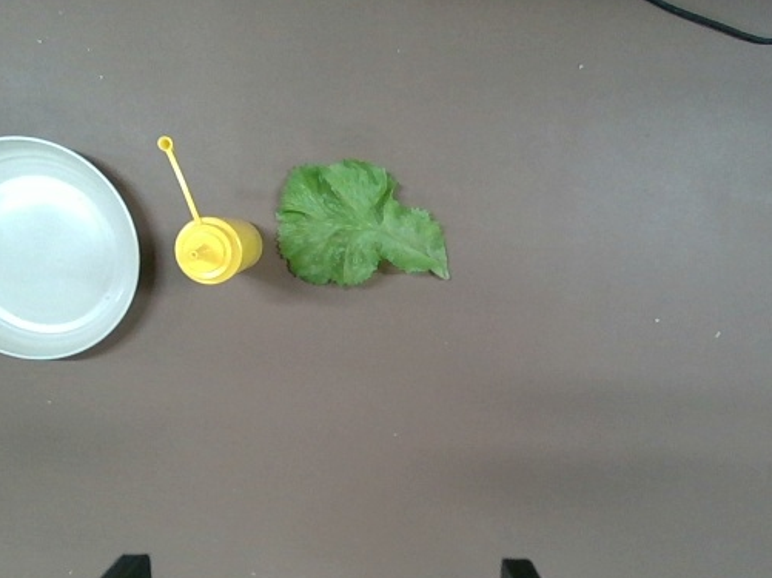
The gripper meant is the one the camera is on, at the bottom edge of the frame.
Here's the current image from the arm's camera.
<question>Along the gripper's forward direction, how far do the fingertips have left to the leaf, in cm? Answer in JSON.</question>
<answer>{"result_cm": 40}</answer>
